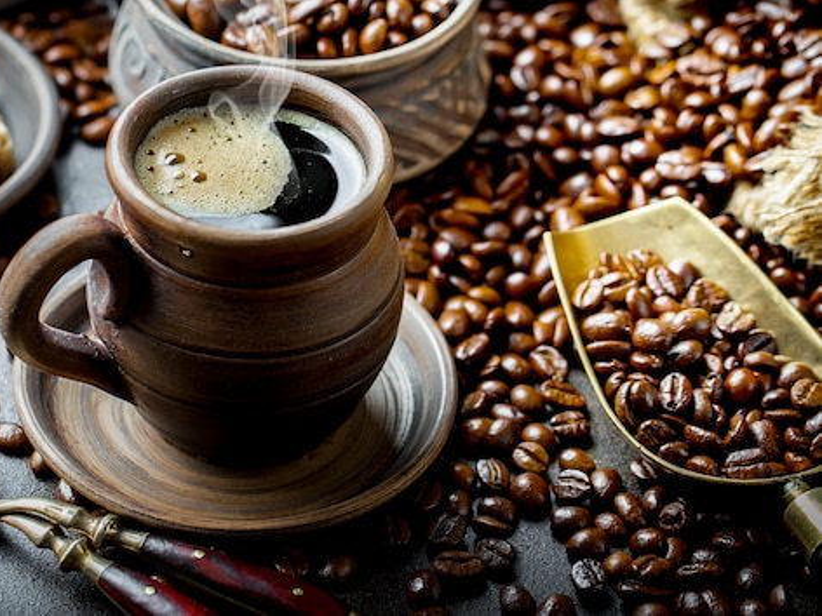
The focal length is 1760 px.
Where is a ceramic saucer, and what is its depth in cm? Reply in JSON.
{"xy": [262, 491], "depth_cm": 50.3}
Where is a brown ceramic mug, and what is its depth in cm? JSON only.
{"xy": [223, 286], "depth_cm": 45.5}
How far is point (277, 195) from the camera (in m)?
0.470
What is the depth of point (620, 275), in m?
0.569
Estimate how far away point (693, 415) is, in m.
0.531
